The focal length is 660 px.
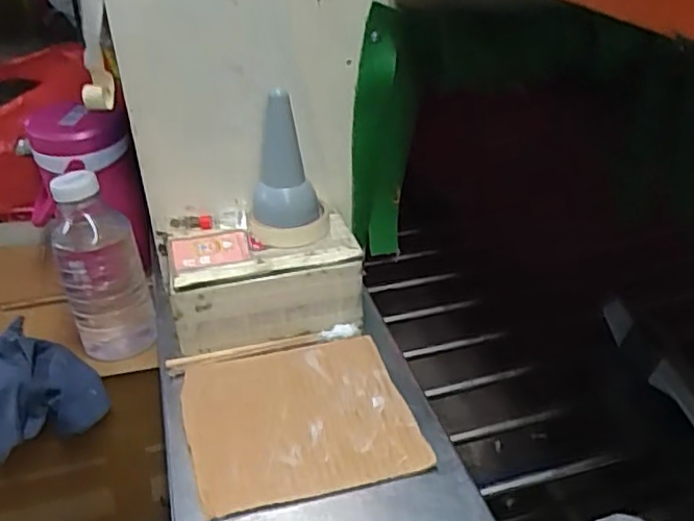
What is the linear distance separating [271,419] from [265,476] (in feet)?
0.202

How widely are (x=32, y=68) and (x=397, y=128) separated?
60.1 centimetres

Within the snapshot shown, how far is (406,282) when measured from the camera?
0.849m

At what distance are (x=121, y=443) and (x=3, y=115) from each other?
0.443 m

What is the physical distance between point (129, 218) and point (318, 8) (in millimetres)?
341

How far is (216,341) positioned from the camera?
2.131 ft

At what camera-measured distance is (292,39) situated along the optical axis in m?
0.609

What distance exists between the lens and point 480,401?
79.2cm

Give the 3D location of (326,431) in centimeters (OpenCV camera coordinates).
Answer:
(-1.8, 14.8, 56.6)

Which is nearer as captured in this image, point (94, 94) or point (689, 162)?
point (94, 94)

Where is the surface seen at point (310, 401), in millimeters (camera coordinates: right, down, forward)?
(-34, 128, 596)

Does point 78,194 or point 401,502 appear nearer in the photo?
point 401,502

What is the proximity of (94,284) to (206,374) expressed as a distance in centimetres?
20.1

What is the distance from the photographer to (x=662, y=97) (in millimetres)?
847

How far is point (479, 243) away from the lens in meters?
0.983

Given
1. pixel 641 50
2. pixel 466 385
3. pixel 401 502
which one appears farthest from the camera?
pixel 641 50

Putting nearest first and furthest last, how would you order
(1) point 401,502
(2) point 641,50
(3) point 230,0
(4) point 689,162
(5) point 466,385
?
(1) point 401,502 < (3) point 230,0 < (5) point 466,385 < (2) point 641,50 < (4) point 689,162

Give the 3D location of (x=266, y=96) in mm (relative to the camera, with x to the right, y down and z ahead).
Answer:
(-77, -156, 622)

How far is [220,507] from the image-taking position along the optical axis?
1.659 feet

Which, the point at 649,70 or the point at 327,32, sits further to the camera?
the point at 649,70

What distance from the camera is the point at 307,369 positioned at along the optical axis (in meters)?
0.630

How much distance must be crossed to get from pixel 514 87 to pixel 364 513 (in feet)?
1.714

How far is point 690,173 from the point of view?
972 mm
